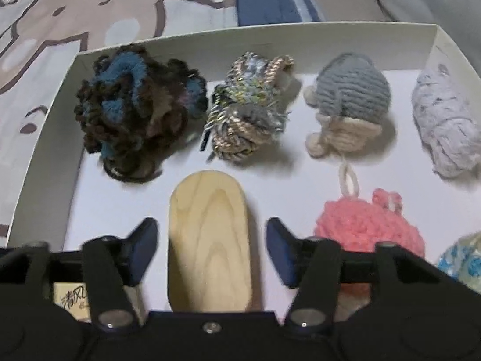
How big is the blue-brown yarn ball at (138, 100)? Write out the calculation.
Actual span ≈ 8.4 cm
Edges: (95, 153), (174, 58)
Span in pixels = √((174 - 95)² + (153 - 58)²) = 124 px
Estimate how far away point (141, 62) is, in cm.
19.9
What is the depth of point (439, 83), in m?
0.19
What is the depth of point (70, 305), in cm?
14.7
